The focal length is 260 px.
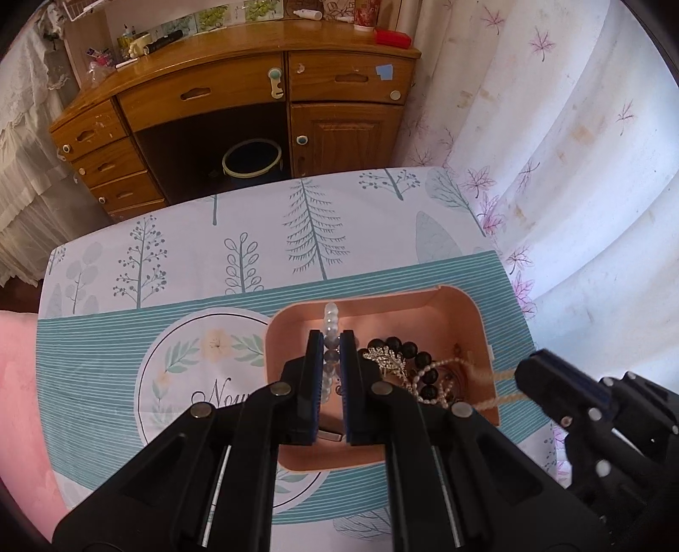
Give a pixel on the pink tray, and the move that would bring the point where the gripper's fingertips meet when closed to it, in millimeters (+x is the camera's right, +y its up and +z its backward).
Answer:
(462, 306), offset (117, 0, -82)

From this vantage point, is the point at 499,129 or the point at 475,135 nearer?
the point at 499,129

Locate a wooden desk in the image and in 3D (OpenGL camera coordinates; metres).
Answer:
[238,85], at (-0.245, 0.470, -0.523)

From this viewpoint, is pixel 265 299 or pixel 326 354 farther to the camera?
pixel 265 299

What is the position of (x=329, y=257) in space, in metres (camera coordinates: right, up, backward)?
(-0.003, 0.010, -0.266)

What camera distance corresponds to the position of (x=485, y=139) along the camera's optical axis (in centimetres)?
40.1

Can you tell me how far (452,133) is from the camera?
1.621ft

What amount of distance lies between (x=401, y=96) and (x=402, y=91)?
18 mm

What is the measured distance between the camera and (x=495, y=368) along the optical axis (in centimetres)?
21.9

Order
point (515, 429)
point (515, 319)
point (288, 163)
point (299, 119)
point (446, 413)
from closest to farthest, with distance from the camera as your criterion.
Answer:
1. point (446, 413)
2. point (515, 429)
3. point (515, 319)
4. point (299, 119)
5. point (288, 163)

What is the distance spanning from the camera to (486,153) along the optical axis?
42.6 centimetres

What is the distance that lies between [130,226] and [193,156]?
0.784m

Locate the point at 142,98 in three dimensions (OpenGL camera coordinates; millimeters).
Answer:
(-523, 464, -458)

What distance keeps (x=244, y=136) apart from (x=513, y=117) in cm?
73.7

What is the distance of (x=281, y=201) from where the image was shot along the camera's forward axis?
29.6 cm

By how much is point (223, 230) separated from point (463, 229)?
0.943 ft

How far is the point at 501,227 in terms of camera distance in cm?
40.0

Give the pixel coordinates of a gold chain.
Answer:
(501, 375)

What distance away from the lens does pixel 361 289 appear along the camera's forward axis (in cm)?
25.2

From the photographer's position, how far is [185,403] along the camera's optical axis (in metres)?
0.188
